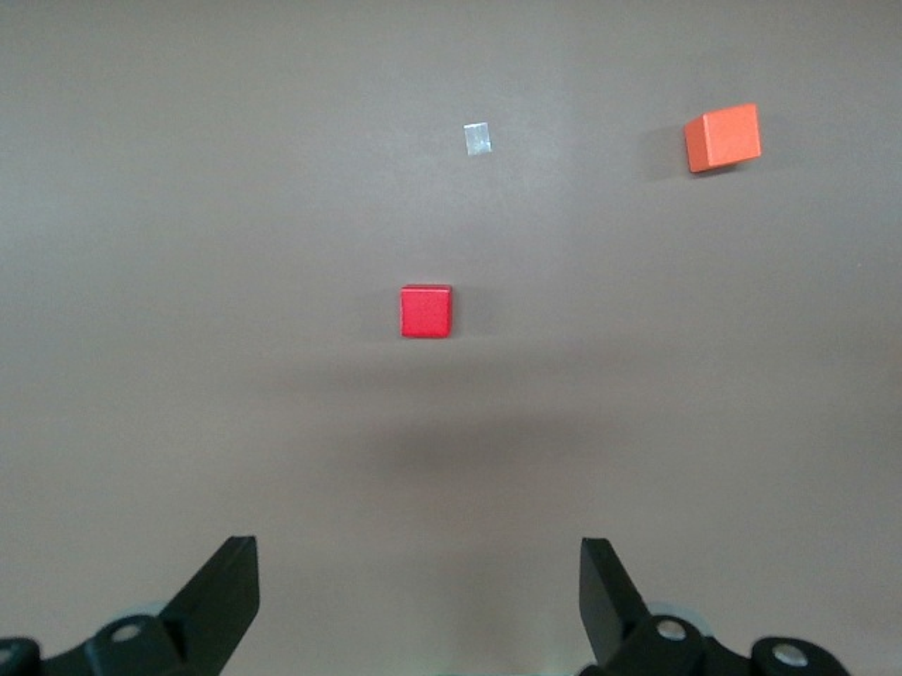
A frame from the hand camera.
Does the TCP fall short of the red block at (x=424, y=302) after 20 centimeters along its heading?
Answer:
Yes
How far do you have to raise or lower the gripper, in its own frame, to point straight at the red block at (x=424, y=302) (cm)?
Answer:
7.0 centimeters up
